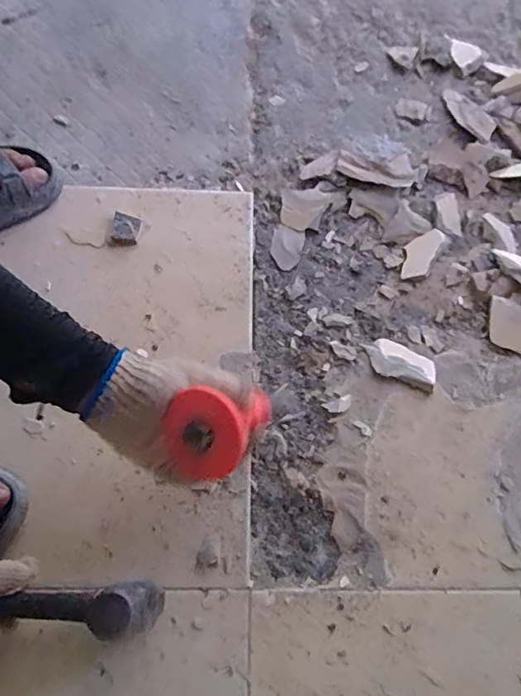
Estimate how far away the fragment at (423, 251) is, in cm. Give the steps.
Edges: (433, 229), (404, 280)
Physical span ≈ 7.7 cm
Span in the image = √((433 - 404)² + (280 - 229)²) = 59 px
Focal length ≈ 490 px
Depth = focal length × physical span / span in the image = 490 × 7.7 / 59 = 63.9 cm
